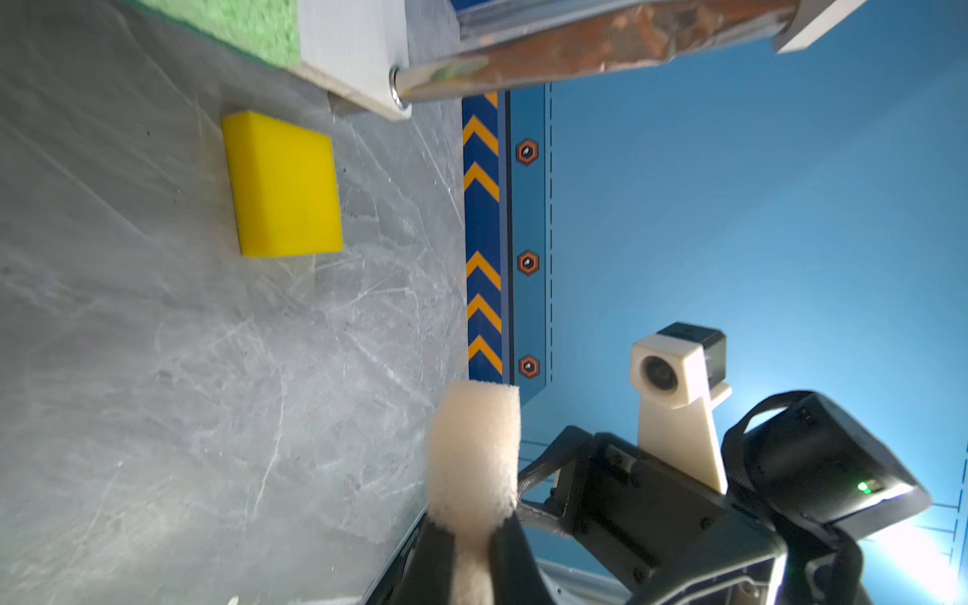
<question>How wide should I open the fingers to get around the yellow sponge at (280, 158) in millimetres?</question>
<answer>71 mm</answer>
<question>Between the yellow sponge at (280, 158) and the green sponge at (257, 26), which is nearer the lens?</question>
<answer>The green sponge</answer>
